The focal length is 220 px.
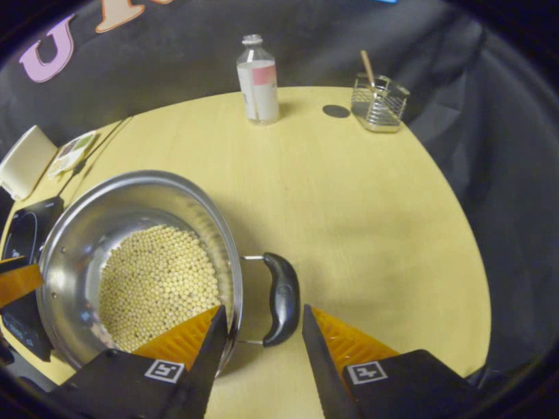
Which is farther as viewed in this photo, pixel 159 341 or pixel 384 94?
pixel 384 94

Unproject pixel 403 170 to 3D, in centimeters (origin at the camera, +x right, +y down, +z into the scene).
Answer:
(20.8, -7.6, 32.0)

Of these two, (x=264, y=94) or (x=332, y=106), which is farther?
(x=332, y=106)

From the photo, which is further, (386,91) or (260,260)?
(386,91)

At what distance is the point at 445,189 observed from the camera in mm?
298

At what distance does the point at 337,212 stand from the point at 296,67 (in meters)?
0.424

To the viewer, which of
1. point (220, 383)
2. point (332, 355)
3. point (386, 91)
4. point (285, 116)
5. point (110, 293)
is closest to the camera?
point (332, 355)

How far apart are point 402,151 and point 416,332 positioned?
0.337m

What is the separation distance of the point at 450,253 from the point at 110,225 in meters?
0.479

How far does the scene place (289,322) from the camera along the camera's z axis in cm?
13.8

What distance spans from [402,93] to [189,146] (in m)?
0.403

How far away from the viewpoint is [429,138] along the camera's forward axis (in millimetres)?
616

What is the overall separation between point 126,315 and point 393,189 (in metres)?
0.420

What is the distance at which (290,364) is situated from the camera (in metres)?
0.173

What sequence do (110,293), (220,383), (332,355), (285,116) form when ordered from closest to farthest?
(332,355) < (220,383) < (110,293) < (285,116)

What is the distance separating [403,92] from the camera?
296mm

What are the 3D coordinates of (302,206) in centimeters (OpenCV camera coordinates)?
(3.0, -0.4, 28.2)

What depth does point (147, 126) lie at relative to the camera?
42.1cm

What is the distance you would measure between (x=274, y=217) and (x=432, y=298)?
0.238 meters

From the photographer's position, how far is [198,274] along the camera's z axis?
0.228m

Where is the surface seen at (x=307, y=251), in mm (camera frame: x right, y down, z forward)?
(33, 55, 247)

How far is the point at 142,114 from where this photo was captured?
1.517 feet

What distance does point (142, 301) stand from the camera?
0.672ft
